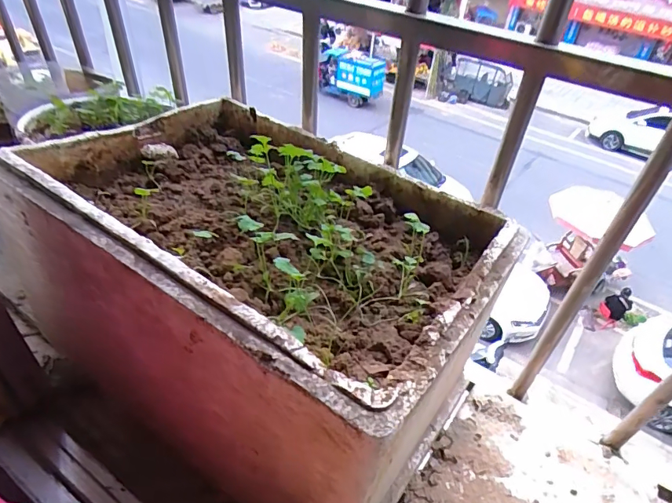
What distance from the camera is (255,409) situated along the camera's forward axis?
0.304 meters

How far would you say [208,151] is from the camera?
0.562m

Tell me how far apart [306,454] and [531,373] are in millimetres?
360

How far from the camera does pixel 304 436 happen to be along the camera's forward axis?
278 millimetres

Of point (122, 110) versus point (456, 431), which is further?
point (122, 110)

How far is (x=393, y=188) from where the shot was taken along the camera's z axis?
1.629 ft

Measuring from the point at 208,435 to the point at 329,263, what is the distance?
182 millimetres

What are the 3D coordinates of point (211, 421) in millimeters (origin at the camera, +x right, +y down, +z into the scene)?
(-101, 140, 360)

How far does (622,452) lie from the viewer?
0.512 m

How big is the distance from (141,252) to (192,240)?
3.74 inches

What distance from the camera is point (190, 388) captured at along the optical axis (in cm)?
35.1

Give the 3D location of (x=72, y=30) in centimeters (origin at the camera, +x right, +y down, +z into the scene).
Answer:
(-46.8, -39.0, 83.9)

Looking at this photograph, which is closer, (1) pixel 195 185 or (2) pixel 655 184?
(2) pixel 655 184

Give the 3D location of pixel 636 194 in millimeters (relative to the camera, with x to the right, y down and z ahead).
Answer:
(253, -47, 380)

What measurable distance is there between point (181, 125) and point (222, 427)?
372 mm

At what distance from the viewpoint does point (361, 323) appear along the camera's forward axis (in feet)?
1.150

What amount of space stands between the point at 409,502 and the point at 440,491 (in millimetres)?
38

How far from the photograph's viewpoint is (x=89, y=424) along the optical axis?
48.7 centimetres

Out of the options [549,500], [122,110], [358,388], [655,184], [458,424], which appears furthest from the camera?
[122,110]

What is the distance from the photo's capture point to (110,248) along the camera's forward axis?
0.332 m

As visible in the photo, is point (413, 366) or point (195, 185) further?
point (195, 185)

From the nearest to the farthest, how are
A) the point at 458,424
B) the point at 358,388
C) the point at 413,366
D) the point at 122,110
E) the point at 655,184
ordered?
the point at 358,388 < the point at 413,366 < the point at 655,184 < the point at 458,424 < the point at 122,110

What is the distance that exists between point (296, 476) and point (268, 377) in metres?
0.094
